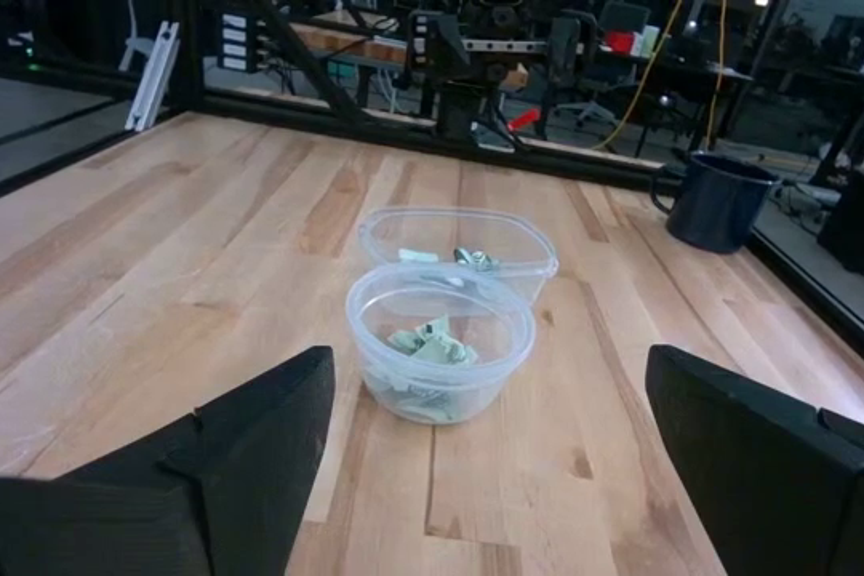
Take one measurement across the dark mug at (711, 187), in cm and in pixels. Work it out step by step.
Real size ≈ 11.4 cm
Edges: (685, 242), (727, 157)
Size in the image = √((727 - 685)² + (242 - 157)²) = 95 px
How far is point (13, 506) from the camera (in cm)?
3.7
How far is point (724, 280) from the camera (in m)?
0.523
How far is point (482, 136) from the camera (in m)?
0.725
